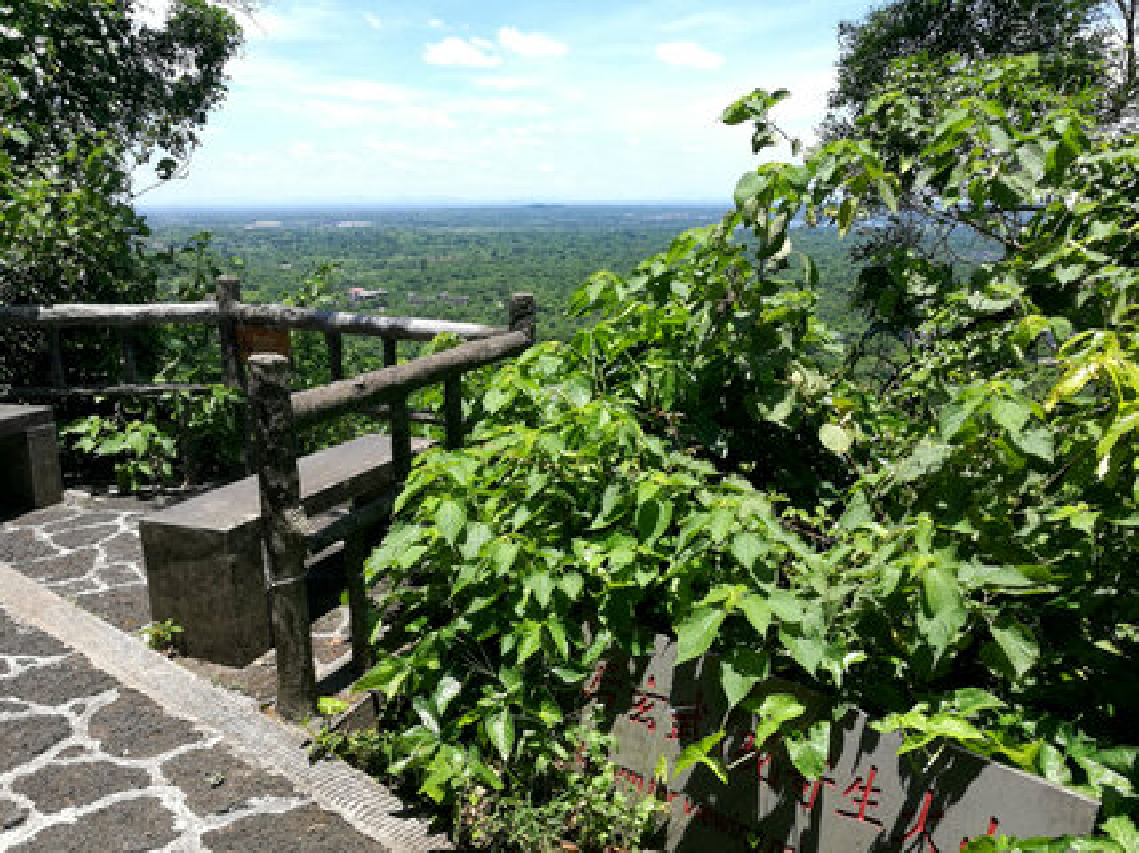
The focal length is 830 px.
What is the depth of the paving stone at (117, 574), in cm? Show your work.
Opposite edges: (96, 576), (144, 573)
True size ≈ 26.3 cm
Apparent size = √((144 - 96)² + (576 - 573)²) = 48 px
Distance = focal length × true size / apparent size = 830 × 26.3 / 48 = 454.8 cm
